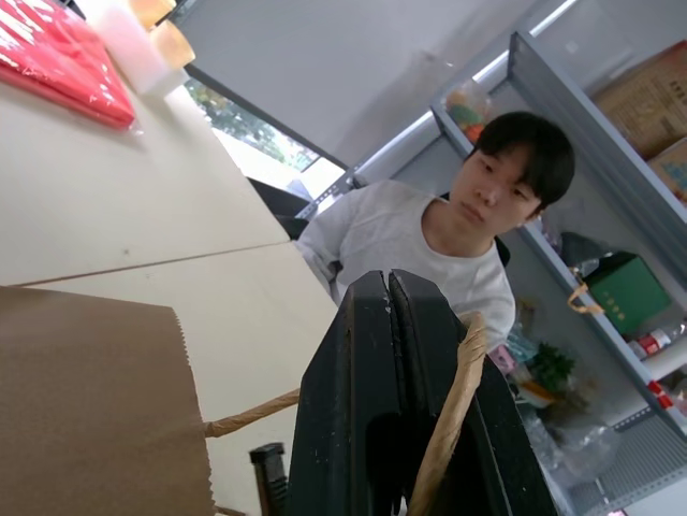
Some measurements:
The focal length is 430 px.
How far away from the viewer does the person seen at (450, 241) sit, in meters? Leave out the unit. 0.858
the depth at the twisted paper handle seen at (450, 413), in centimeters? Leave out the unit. 5.6
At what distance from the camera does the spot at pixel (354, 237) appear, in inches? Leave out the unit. 37.5
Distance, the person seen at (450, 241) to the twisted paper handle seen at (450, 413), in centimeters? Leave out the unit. 82.9
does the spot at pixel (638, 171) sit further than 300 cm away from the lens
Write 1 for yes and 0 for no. 0
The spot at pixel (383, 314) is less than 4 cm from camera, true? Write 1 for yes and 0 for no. 0
